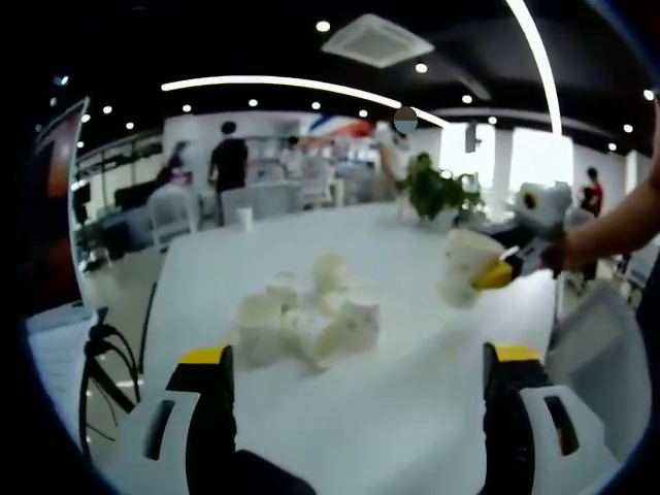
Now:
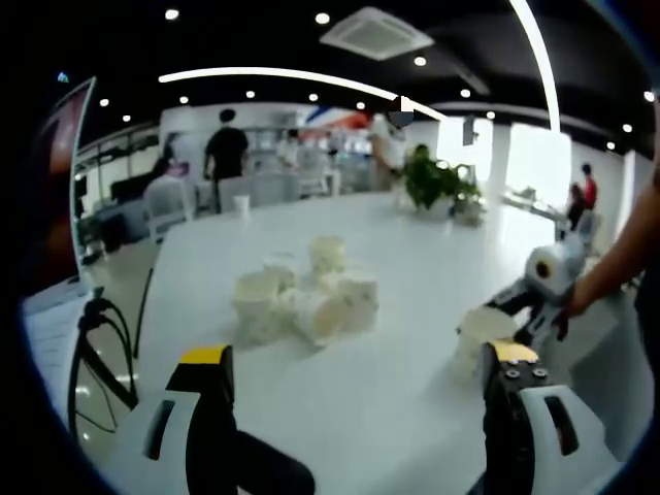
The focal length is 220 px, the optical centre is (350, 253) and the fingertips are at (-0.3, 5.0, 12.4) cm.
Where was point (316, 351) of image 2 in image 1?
[318, 372]
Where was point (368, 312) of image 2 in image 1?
[370, 334]
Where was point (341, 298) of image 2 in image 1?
[343, 322]
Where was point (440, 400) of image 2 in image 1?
[439, 410]
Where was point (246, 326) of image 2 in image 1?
[249, 348]
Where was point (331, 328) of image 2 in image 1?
[333, 349]
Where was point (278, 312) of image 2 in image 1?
[281, 335]
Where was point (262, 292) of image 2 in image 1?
[264, 316]
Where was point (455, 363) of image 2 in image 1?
[455, 378]
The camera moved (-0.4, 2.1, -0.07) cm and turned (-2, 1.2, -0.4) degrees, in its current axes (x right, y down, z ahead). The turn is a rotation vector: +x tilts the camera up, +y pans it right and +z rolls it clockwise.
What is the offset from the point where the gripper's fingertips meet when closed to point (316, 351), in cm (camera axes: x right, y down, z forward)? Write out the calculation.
Same point in image 1: (318, 372)
Lens distortion: too large to triangulate
Depth by eye: about 27.6 cm
Right of the camera: about -4.7 cm
Down from the camera: about 13.3 cm
Offset = (right, down, depth) - fingertips = (-4.7, 13.3, 27.6) - (-0.3, 5.0, 12.4) = (-4.4, 8.3, 15.2) cm
Is that point where the fingertips would close? no
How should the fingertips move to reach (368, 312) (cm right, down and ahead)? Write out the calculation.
Same point in image 1: (370, 334)
Lens distortion: too large to triangulate
Depth by eye: about 30.7 cm
Right of the camera: about 2.5 cm
Down from the camera: about 8.5 cm
Offset = (right, down, depth) - fingertips = (2.5, 8.5, 30.7) - (-0.3, 5.0, 12.4) = (2.8, 3.5, 18.3) cm
Is that point where the fingertips would close? no
